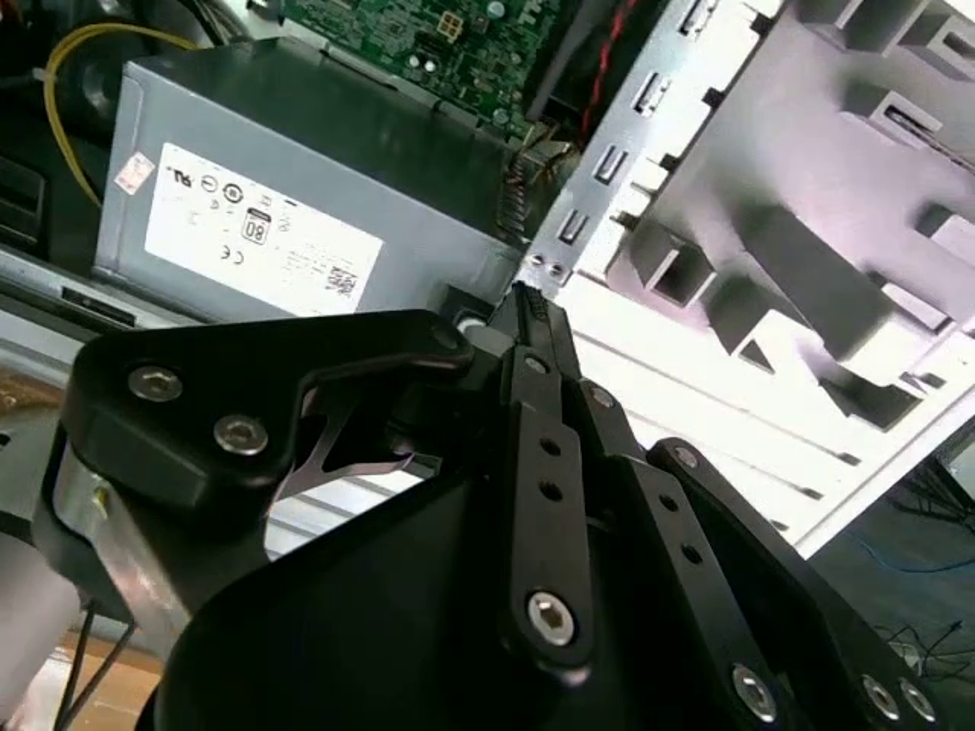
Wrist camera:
How far from the camera would you say the grey holder block @ (675, 270) is?
356 mm
Give me the width of the grey holder block @ (675, 270), please.
33 mm
From this vantage point, how far off is the green motherboard @ (468, 52)?
306 mm
